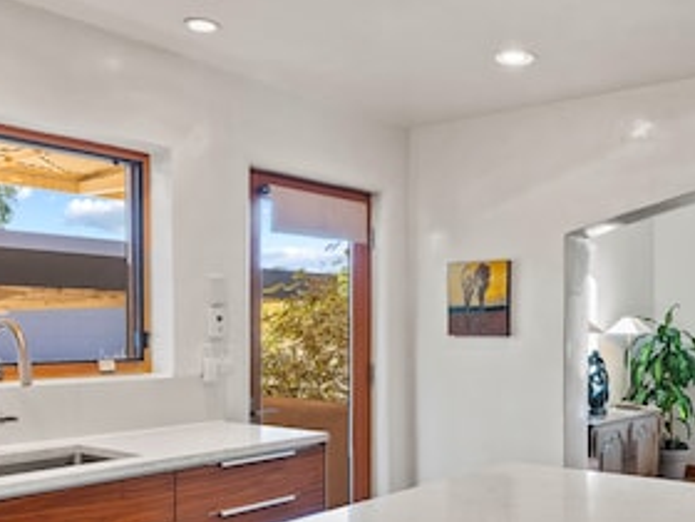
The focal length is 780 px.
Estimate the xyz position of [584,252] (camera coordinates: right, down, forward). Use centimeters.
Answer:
(119, -5, 379)

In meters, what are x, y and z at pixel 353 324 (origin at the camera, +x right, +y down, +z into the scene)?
(0.05, 0.34, 4.23)

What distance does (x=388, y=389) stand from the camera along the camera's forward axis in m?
4.20

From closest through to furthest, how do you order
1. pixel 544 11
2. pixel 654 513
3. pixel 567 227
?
1. pixel 654 513
2. pixel 544 11
3. pixel 567 227

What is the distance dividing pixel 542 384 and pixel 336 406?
3.55 feet

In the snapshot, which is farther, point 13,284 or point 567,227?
point 567,227

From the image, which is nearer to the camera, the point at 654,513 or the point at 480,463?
the point at 654,513

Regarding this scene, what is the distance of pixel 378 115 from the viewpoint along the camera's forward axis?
4236mm

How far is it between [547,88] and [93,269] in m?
2.09

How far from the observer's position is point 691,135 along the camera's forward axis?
10.7 feet

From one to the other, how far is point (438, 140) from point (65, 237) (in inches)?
76.7

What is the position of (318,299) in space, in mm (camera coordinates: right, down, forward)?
(-123, 203, 4075)

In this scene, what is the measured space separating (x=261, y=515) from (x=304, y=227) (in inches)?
63.8

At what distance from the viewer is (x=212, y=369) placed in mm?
3418

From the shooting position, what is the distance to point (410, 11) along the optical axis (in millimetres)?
2871

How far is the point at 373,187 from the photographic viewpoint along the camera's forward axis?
427cm

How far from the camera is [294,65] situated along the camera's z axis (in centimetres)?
355

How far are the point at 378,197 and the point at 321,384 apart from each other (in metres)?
1.06

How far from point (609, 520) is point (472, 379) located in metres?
2.48

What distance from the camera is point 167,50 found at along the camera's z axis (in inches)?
136

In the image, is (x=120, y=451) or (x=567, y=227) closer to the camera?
(x=120, y=451)

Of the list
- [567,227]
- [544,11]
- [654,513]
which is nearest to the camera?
[654,513]

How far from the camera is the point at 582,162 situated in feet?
12.0
